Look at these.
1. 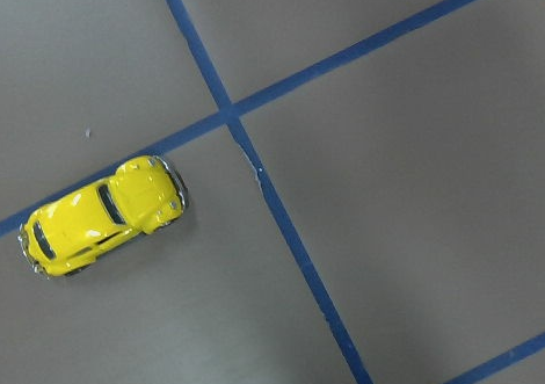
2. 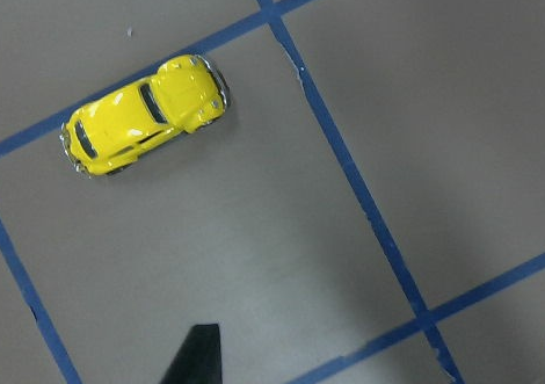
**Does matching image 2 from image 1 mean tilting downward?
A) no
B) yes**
B) yes

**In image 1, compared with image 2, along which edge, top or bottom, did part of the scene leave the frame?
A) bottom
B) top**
A) bottom

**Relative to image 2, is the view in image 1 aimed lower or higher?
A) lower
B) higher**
B) higher

